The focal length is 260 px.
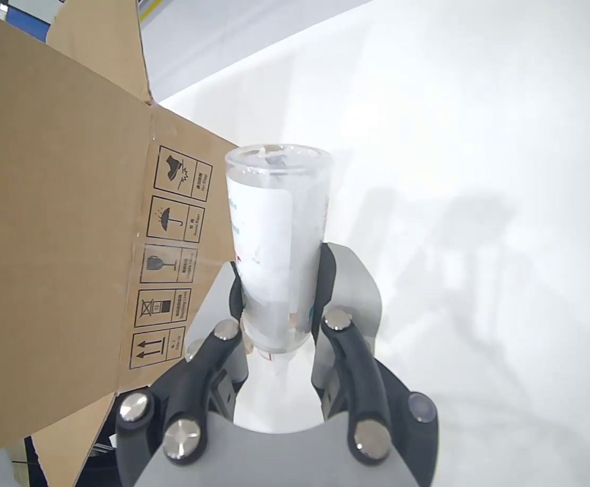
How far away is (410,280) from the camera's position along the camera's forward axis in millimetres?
227

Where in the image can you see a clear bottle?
[276, 227]

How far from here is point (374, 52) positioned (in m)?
0.259

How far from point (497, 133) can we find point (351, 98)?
142 millimetres

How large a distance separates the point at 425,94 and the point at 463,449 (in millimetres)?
303

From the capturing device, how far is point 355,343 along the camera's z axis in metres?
0.074

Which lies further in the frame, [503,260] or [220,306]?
[503,260]

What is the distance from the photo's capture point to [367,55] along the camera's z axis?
0.263 m

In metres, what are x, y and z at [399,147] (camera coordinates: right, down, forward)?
(0.098, -0.089, 0.240)

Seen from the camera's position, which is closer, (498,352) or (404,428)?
(404,428)

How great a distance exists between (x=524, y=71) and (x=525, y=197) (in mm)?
101

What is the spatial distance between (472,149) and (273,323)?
21.5 centimetres

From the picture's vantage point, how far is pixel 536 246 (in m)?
0.178

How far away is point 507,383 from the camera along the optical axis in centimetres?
18.1

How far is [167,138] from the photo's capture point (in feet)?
0.635

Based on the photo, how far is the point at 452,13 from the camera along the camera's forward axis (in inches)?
8.52

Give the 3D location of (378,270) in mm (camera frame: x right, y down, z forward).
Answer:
(79, 27, 244)

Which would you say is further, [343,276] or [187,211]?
[187,211]
